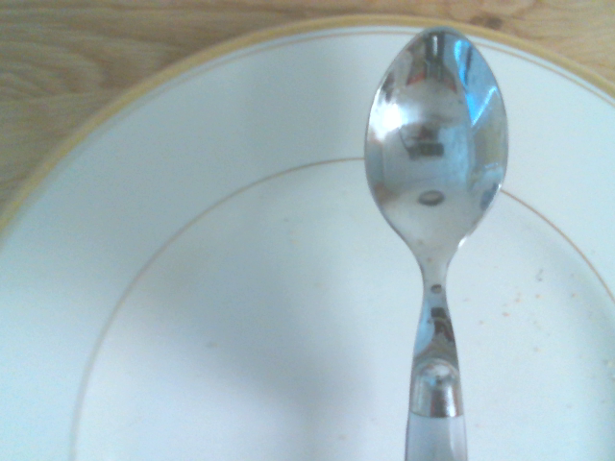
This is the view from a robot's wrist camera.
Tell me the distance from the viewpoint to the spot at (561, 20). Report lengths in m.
roughly 0.190 meters
